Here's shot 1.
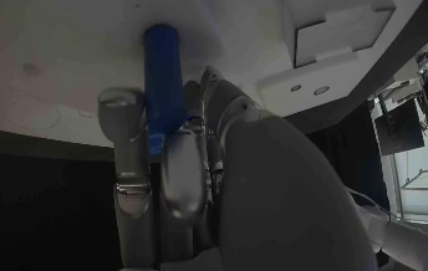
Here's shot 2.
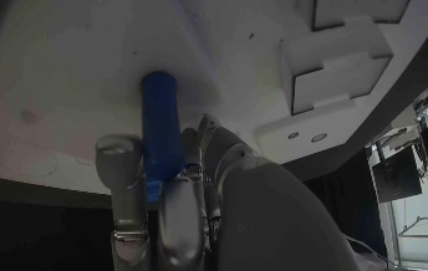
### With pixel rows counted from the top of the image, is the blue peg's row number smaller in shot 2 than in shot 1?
No.

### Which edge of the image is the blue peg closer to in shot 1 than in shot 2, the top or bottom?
Top.

